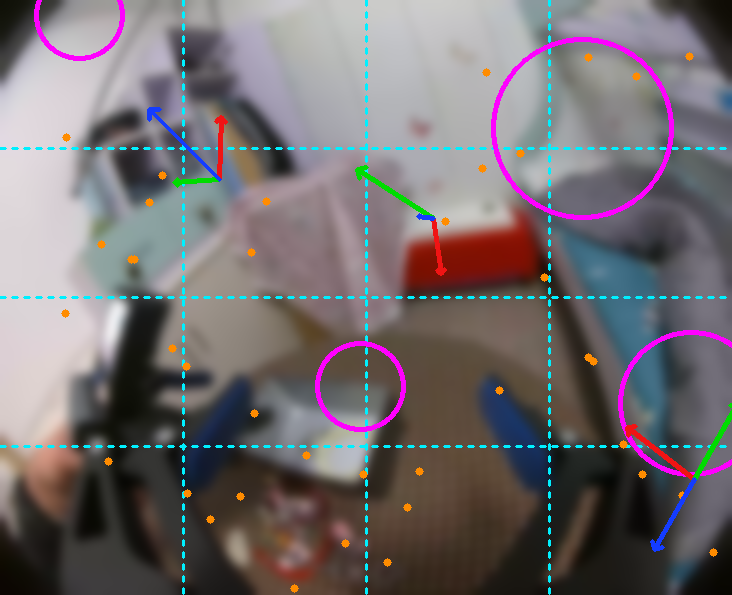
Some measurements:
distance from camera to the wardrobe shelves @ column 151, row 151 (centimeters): 76.0
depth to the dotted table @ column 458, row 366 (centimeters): 29.5
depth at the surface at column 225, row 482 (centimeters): 25.1
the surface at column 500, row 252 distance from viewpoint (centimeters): 123.5
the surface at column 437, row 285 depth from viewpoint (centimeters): 143.3
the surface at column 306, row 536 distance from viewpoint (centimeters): 18.7
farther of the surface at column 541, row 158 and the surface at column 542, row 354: surface at column 541, row 158
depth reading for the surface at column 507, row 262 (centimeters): 126.0
